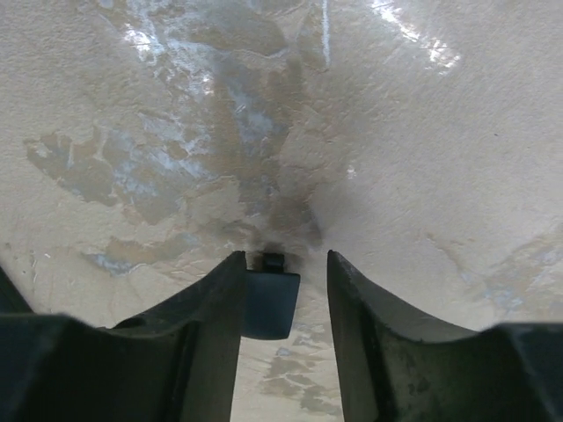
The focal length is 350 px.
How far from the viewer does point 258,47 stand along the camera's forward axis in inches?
4.44

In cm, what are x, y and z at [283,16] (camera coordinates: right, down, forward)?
(-0.2, -6.3, 10.8)

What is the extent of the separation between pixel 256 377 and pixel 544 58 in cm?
22.2

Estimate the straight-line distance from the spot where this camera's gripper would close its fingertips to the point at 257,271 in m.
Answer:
0.017

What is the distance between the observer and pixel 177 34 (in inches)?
4.34

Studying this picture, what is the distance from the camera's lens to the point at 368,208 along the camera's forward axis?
0.150 meters

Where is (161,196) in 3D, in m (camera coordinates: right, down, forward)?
(-0.053, -0.008, 0.145)

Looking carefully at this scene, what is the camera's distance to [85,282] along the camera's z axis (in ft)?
0.572

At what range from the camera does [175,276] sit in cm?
17.2

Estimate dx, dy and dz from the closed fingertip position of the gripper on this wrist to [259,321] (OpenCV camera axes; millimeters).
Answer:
(-13, 35, 25)

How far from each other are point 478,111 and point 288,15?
76mm

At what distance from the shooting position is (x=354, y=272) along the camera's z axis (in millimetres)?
115

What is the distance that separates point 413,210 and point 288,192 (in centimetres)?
5.5

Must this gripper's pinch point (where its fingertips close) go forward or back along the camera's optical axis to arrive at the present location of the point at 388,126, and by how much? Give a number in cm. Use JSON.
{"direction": "back", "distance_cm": 2.1}

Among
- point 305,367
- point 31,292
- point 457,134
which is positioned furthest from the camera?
point 305,367

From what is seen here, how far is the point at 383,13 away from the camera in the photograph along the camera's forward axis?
0.108 metres

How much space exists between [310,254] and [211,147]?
0.068 metres

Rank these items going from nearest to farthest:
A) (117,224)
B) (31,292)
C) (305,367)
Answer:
(117,224) → (31,292) → (305,367)

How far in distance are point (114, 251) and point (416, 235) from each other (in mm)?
141

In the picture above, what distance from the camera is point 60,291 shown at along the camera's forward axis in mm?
178

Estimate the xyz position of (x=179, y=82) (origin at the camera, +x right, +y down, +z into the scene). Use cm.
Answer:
(-3.7, -4.6, 11.9)

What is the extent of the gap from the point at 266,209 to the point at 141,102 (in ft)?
0.207

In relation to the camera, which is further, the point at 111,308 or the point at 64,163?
the point at 111,308

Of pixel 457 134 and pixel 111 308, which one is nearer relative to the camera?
pixel 457 134

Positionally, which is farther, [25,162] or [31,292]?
[31,292]

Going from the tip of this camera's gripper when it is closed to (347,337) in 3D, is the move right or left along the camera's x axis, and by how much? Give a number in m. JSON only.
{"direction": "right", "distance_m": 0.019}

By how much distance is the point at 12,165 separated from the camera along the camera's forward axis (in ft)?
0.446
